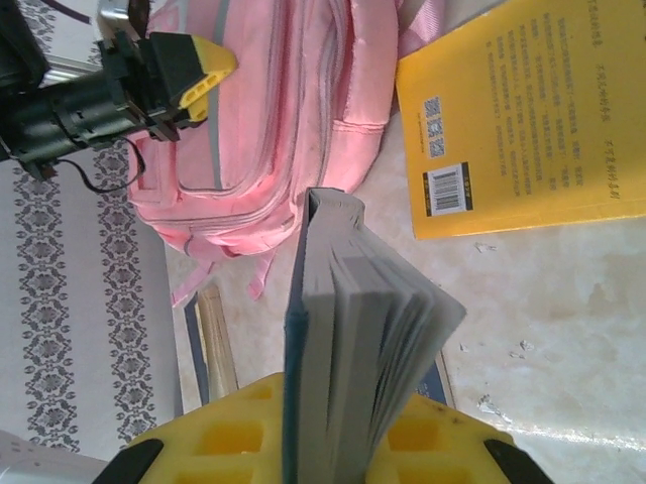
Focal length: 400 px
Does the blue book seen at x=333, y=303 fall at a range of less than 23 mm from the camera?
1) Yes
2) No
2
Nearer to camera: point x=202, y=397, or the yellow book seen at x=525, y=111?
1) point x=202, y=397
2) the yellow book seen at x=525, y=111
2
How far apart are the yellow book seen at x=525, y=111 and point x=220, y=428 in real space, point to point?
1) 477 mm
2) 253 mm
2
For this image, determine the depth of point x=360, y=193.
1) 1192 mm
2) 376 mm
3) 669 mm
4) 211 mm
2
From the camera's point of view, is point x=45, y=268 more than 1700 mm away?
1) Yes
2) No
2
